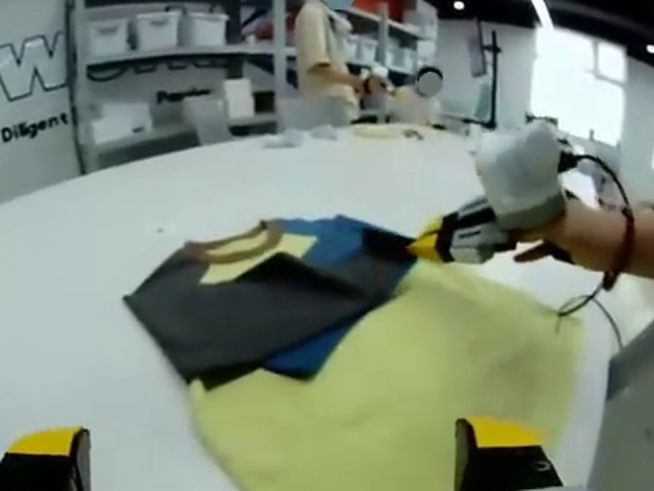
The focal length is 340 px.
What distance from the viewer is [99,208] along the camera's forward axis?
21.88 inches

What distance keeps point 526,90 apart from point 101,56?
224.65 inches

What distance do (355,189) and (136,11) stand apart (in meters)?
2.61

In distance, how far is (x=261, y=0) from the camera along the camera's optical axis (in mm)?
2498

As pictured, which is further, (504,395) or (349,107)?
(349,107)

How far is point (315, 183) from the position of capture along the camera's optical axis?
28.06 inches

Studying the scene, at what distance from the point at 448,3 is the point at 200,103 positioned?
5.33 metres

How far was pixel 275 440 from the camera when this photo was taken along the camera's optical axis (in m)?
0.19

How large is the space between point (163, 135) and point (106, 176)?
1363 millimetres

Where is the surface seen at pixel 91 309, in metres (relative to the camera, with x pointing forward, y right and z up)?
(0.292, -0.246, -0.065)

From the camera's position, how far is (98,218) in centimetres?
50.9

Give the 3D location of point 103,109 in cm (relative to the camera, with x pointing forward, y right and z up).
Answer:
(173.3, -140.2, 93.0)

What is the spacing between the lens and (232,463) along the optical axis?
0.569ft

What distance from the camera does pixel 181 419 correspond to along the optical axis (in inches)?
7.78

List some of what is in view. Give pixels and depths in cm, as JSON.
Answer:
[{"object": "wide white counter", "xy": [40, 306], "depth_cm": 28.2}, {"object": "pale yellow rectangular cloth template", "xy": [392, 432], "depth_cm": 20.6}, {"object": "tan ribbed collar", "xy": [243, 250], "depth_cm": 41.1}]

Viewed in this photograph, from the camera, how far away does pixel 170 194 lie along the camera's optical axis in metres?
0.63

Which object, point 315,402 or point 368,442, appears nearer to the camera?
point 368,442

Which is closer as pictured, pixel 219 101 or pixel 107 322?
pixel 107 322
